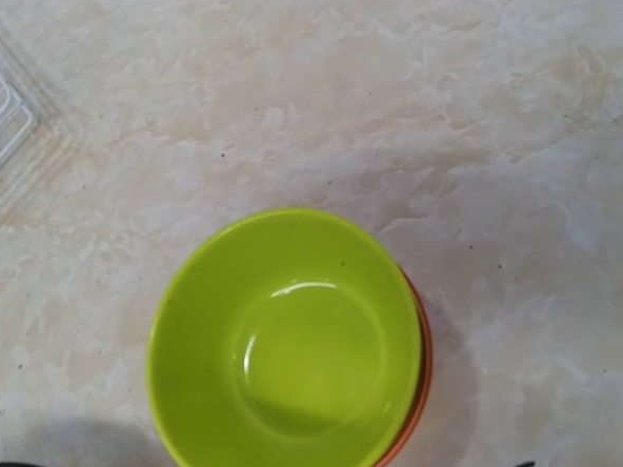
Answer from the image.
Input: Work out how far the spot at 88,112 is from the camera's viewpoint.
[A] 36.3 centimeters
[B] 18.5 centimeters
Output: [A] 36.3 centimeters
Input: Next, the distance between the spot at 361,259 and the spot at 574,409.
[A] 7.1 centimeters
[B] 12.5 centimeters
Output: [B] 12.5 centimeters
Input: What's the distance to the spot at 443,94 from the camera position?
[A] 2.9 centimeters
[B] 29.7 centimeters
[C] 6.3 centimeters
[D] 13.7 centimeters
Output: [B] 29.7 centimeters
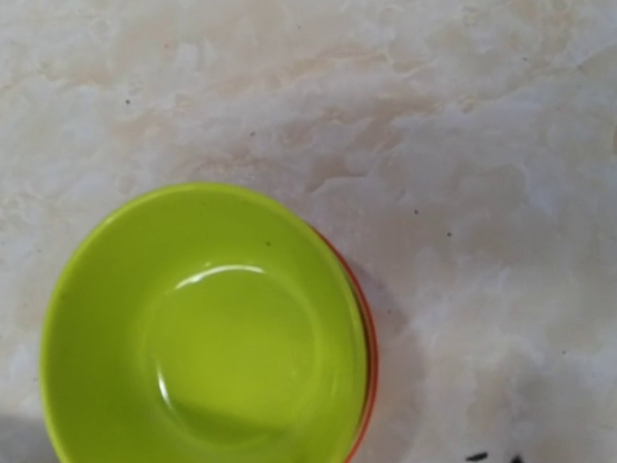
Input: Work out how far the spot at 316,202 is from the camera's viewpoint.
[A] 23.6 centimeters
[B] 4.6 centimeters
[C] 13.7 centimeters
[D] 7.9 centimeters
Output: [A] 23.6 centimeters
Input: Next, the distance between the spot at 75,423 and the spot at 473,309.
[A] 16.2 centimeters
[B] 25.9 centimeters
Output: [A] 16.2 centimeters
Input: What's the distance to the spot at 239,397 from the camera position?
[A] 9.6 centimeters
[B] 19.2 centimeters
Output: [B] 19.2 centimeters
